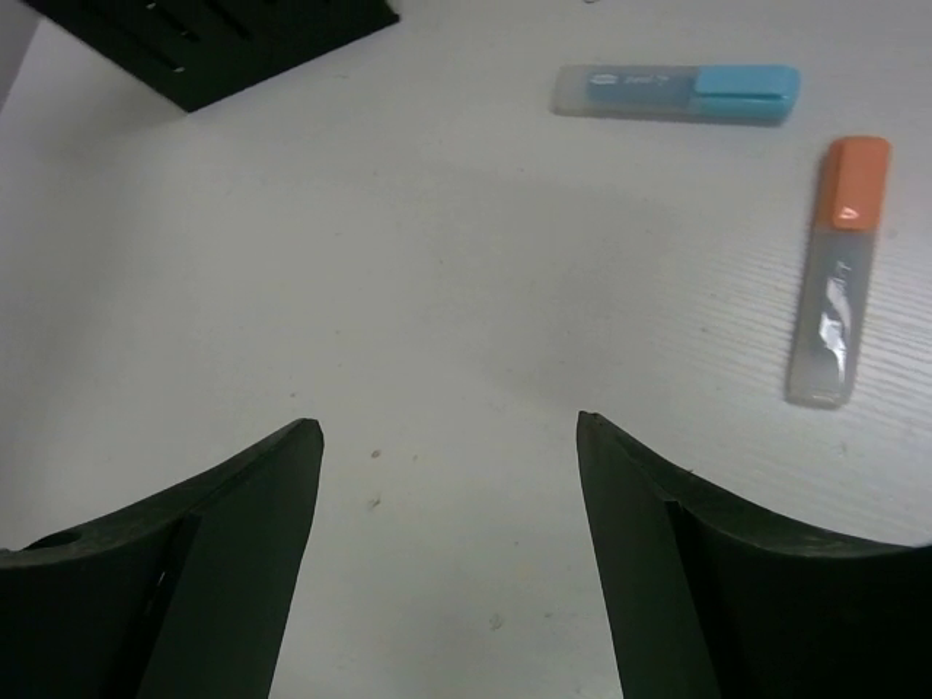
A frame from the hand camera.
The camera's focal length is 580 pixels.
What's the grasp width for the blue marker near (693, 93)? In millimetres, please. Leave out the unit.
=> 24
Estimate the physical length of the orange-capped marker near (833, 305) from the picture. In millimetres, please. Leave out the unit.
=> 115
Before I go further, how long is the blue marker near (693, 93)? In millimetres, please. Leave out the unit.
=> 120
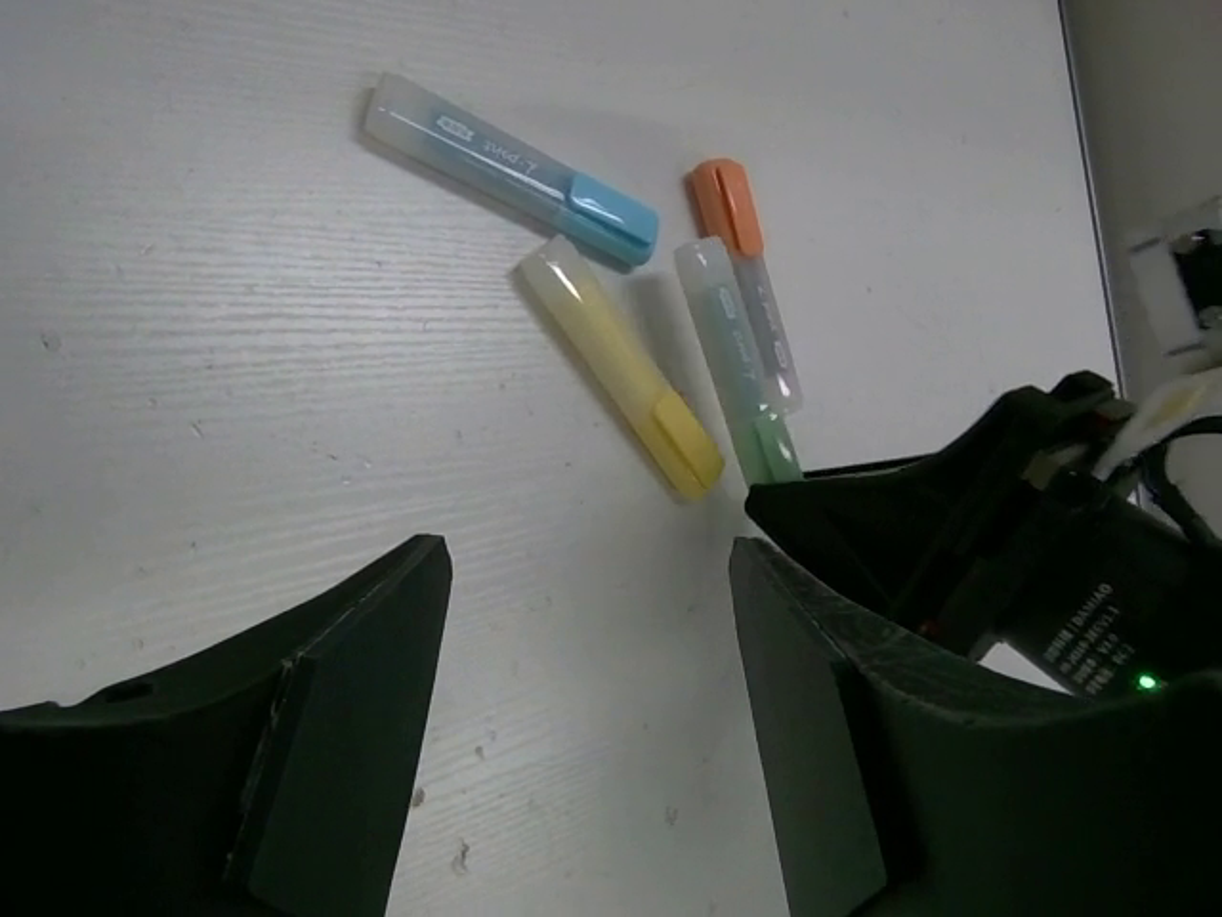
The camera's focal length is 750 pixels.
What's the grasp width for the light blue marker near (409, 115)? In millimetres, please. Leave out the unit.
=> 23
Estimate the physical length of the yellow marker near (558, 272) from the picture. In millimetres, please. Leave out the unit.
=> 114
Before I go further, how long is the light blue marker near (409, 115)? In millimetres, please. Leave out the unit.
=> 112
